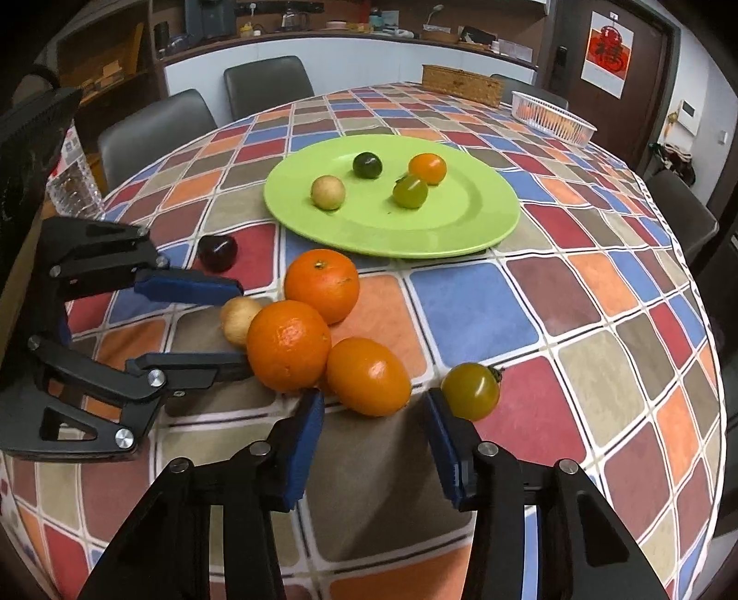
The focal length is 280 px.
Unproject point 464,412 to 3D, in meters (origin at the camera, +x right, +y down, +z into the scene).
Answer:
(0.038, 0.039, 0.110)

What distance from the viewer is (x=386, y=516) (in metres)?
0.097

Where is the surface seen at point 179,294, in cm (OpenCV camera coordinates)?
(-9.6, -1.2, 11.8)

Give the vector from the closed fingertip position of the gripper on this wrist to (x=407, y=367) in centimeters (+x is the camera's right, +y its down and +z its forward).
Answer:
(1.6, -1.3, 1.0)

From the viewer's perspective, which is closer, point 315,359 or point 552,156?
point 315,359

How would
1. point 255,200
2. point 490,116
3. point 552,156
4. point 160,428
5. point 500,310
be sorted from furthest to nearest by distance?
point 490,116 → point 552,156 → point 255,200 → point 500,310 → point 160,428

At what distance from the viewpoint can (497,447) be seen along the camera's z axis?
77 mm

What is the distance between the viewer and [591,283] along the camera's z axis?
0.604 ft

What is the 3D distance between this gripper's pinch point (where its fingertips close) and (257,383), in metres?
0.058

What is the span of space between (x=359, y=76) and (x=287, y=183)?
1549 mm

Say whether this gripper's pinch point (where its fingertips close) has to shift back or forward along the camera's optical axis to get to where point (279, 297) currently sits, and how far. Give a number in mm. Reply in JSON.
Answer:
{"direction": "forward", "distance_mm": 33}

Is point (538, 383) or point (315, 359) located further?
point (538, 383)

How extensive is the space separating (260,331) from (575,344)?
18.1 cm

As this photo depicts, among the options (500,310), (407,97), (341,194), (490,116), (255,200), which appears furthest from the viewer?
(407,97)

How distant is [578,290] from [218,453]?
0.255 meters

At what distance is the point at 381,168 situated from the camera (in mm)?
233

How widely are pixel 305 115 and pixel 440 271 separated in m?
0.452

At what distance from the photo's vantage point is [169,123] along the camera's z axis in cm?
51.4

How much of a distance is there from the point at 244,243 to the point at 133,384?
0.462ft

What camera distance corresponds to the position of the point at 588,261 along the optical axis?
20.1 centimetres

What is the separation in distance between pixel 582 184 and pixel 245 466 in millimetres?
512

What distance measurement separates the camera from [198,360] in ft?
0.328

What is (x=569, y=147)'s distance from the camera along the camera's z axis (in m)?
0.464

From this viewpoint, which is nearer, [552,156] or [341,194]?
[341,194]

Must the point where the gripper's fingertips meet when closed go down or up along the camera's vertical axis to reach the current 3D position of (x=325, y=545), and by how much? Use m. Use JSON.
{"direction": "down", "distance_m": 0.056}

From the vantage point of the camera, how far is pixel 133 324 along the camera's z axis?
0.145m

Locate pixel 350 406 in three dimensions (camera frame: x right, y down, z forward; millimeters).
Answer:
(-9, 35, 111)
